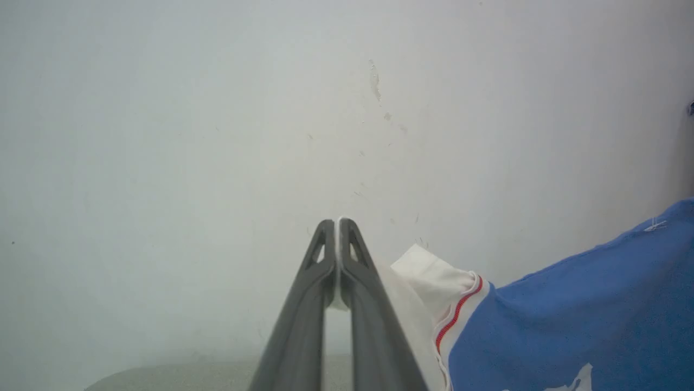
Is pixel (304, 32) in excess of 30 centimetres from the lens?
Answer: Yes.
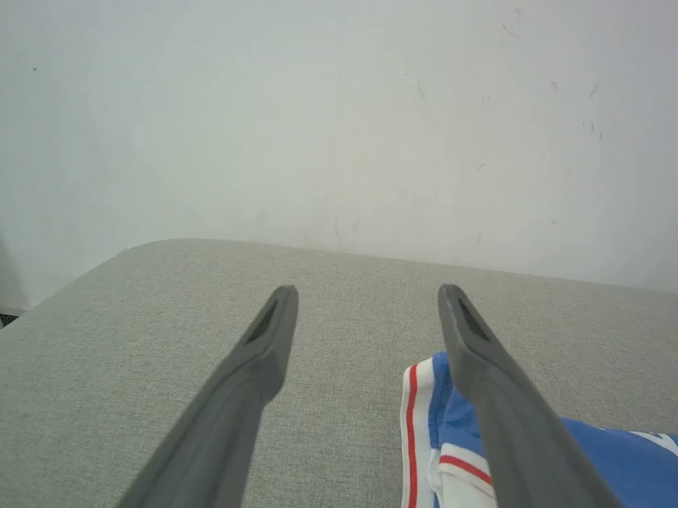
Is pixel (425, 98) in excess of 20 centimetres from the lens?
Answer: Yes.
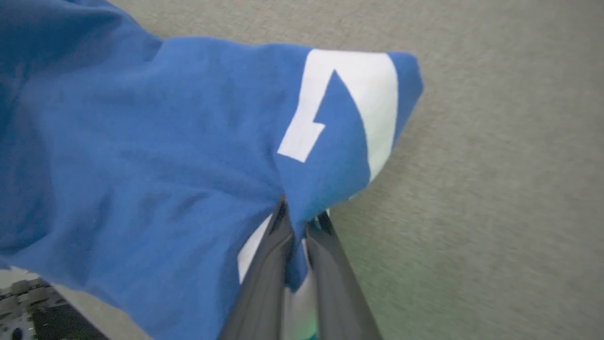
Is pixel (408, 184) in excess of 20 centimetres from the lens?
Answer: No.
